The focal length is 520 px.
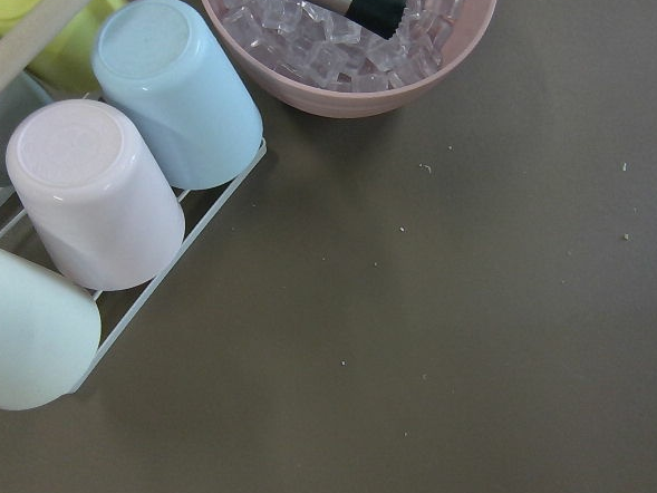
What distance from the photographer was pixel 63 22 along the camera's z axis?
0.24m

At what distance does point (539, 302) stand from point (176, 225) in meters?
0.27

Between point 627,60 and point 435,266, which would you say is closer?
point 435,266

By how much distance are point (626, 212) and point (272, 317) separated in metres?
0.29

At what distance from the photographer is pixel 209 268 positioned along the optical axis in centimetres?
38.0

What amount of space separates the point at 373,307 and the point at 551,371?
0.464ft

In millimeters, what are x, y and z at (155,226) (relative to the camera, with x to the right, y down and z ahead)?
(-90, -10, 270)

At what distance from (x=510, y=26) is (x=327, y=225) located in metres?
0.24

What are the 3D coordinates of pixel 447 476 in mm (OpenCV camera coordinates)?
(84, 162, 361)

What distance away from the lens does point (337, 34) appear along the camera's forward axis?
1.215 feet

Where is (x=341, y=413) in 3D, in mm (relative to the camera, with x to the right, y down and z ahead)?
(9, 118, 365)

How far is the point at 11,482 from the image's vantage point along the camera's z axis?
339 millimetres

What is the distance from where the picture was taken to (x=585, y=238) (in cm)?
40.9

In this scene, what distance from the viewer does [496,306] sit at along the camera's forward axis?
1.284 feet

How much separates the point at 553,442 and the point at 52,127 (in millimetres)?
374

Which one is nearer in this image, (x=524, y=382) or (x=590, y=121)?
(x=524, y=382)

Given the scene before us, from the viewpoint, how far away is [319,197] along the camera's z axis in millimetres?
399

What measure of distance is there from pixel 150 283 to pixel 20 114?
0.14 m

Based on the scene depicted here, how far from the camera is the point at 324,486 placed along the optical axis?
35.4 centimetres

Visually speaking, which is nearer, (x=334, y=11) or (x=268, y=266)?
(x=334, y=11)

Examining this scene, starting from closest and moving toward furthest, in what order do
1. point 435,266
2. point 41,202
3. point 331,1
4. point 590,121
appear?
point 41,202 → point 331,1 → point 435,266 → point 590,121

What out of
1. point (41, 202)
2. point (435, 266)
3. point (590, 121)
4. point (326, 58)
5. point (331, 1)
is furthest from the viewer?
point (590, 121)

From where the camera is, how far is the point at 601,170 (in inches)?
16.68
